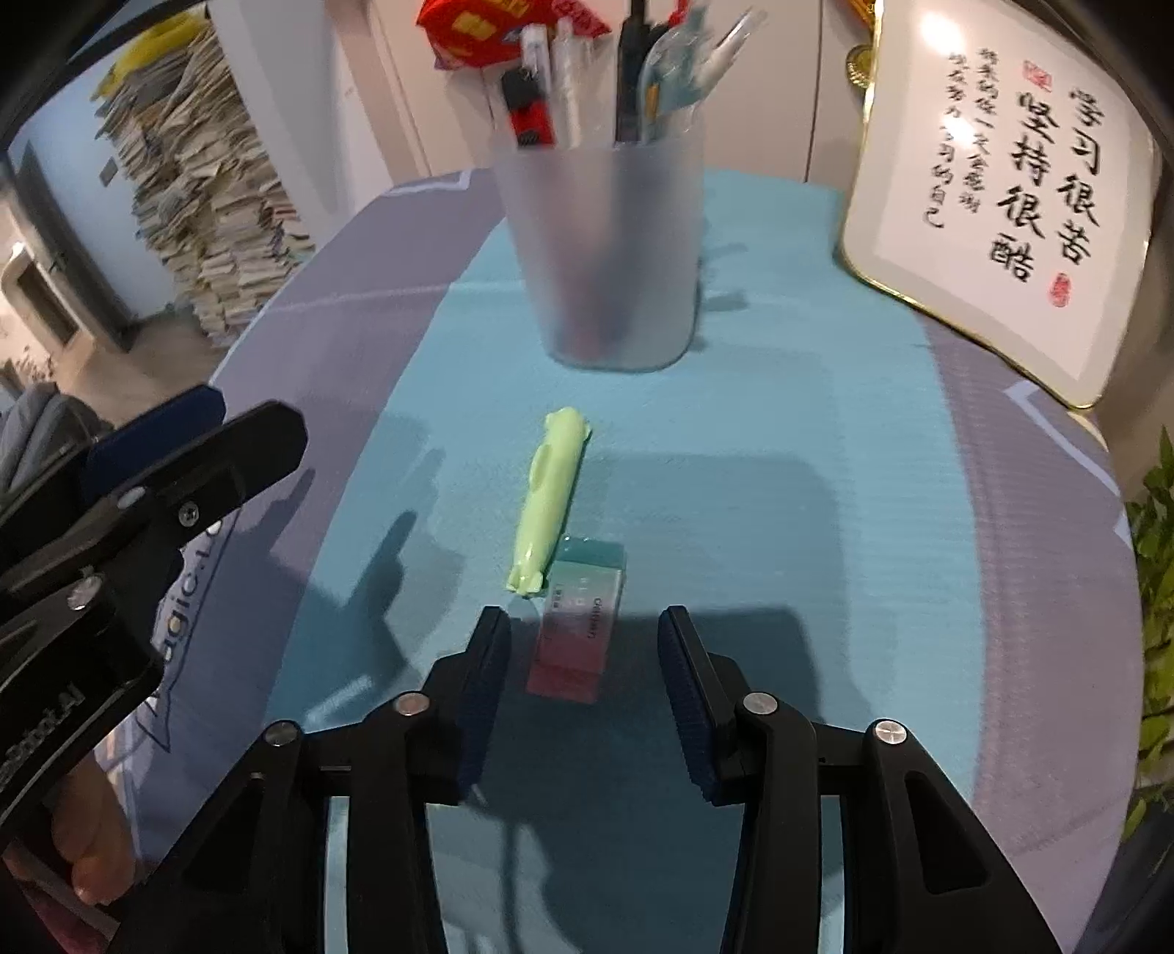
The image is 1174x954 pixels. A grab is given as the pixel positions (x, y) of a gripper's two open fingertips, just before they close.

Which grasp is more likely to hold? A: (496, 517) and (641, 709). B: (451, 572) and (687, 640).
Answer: B

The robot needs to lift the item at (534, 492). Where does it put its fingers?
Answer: [[490, 497], [668, 528]]

